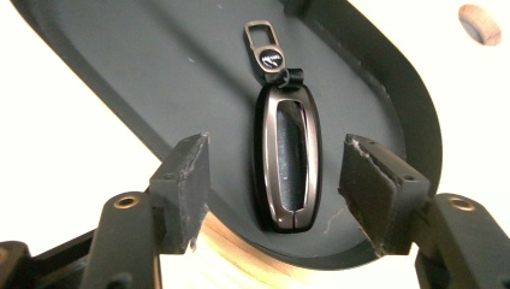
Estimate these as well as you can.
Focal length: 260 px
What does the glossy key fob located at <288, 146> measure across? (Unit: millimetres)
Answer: roughly 38 mm
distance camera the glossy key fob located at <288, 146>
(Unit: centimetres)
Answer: roughly 15.2 cm
